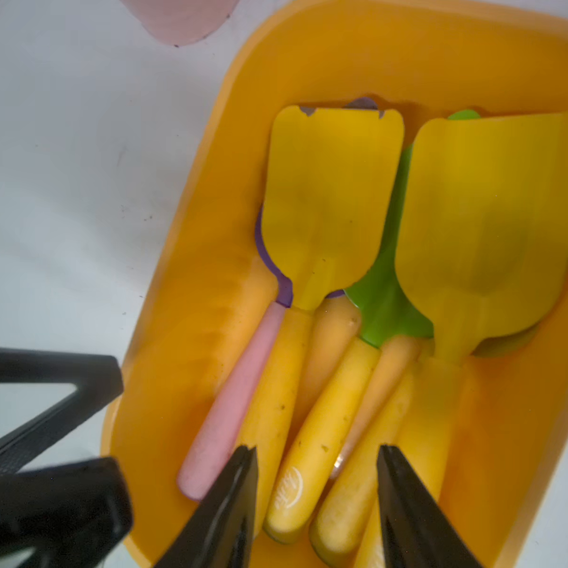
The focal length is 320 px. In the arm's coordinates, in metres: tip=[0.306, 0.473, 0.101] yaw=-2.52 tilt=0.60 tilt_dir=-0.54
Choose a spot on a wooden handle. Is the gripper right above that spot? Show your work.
Wooden handle: at (315, 448)
Going straight down, the gripper lands at: (345, 401)
Offset right in the image ≈ -0.014 m
Offset up in the image ≈ -0.021 m
Image right, in the arm's axes = (cos(yaw), sin(yaw)) = (cos(-2.52), sin(-2.52)) = (-0.813, -0.582)
Image up, in the arm's axes = (-sin(yaw), cos(yaw)) = (0.582, -0.813)
Move = offset right × image right + offset up × image up = -0.014 × (-0.813, -0.582) + (-0.021) × (0.582, -0.813) = (-0.001, 0.025) m
Goal = tip + move = (0.306, 0.473) + (-0.001, 0.025) = (0.305, 0.498) m
Length of the move = √((-0.001)² + 0.025²) = 0.025 m
Lined up (within 0.02 m)? 0.025 ≥ 0.02, so no
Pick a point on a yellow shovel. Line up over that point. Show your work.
Yellow shovel: at (334, 148)
Going straight down, the gripper lands at: (345, 401)
Offset right in the image ≈ -0.003 m
Offset up in the image ≈ 0.119 m
Image right, in the arm's axes = (cos(yaw), sin(yaw)) = (cos(-2.52), sin(-2.52)) = (-0.813, -0.582)
Image up, in the arm's axes = (-sin(yaw), cos(yaw)) = (0.582, -0.813)
Move = offset right × image right + offset up × image up = -0.003 × (-0.813, -0.582) + 0.119 × (0.582, -0.813) = (0.072, -0.095) m
Goal = tip + move = (0.306, 0.473) + (0.072, -0.095) = (0.378, 0.378) m
Length of the move = √(0.072² + (-0.095)²) = 0.119 m
Lined up to begin with (within 0.02 m)? 0.119 ≥ 0.02, so no
